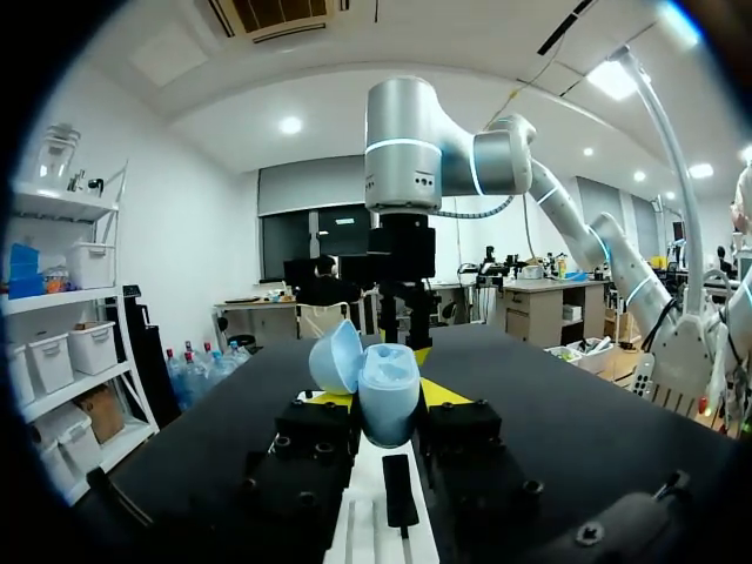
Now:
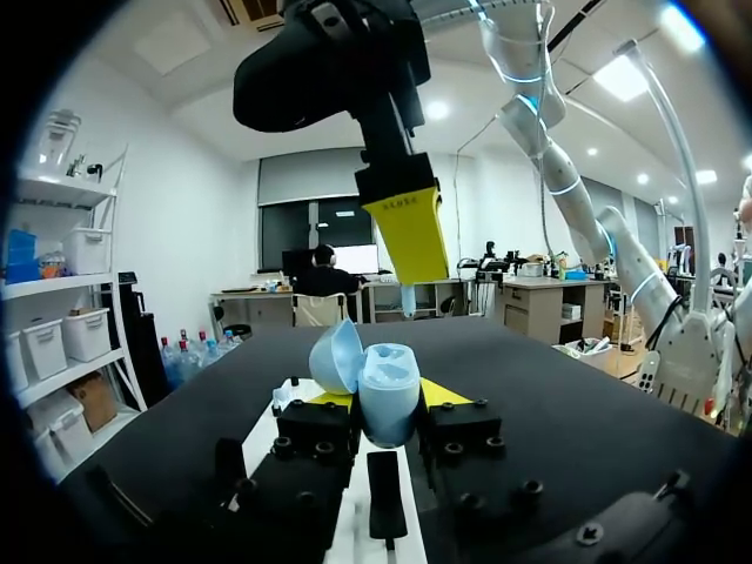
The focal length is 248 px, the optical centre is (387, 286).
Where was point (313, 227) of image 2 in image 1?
[313, 236]
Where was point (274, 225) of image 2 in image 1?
[275, 234]
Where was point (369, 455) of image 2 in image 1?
[384, 458]
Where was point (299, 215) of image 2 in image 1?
[299, 225]
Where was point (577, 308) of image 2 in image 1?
[578, 309]
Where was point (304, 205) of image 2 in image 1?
[304, 214]
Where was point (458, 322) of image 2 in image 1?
[460, 329]
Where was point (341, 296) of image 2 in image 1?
[344, 305]
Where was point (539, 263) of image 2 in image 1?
[539, 265]
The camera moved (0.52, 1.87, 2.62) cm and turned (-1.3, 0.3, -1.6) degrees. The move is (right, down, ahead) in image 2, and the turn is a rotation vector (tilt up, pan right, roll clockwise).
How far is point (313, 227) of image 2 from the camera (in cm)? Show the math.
Match in image 1: (313, 236)
Lens distortion: small
Without the rotation = (313, 236) rotated by (1.3, -0.3, 1.6) degrees = (313, 228)
Parallax in y = 228 - 227 = 1 px, too small to triangulate
Estimated depth ~ 292.2 cm
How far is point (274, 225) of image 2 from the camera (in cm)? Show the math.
Match in image 1: (275, 234)
Lens distortion: too large to triangulate
Estimated depth ~ 290.2 cm
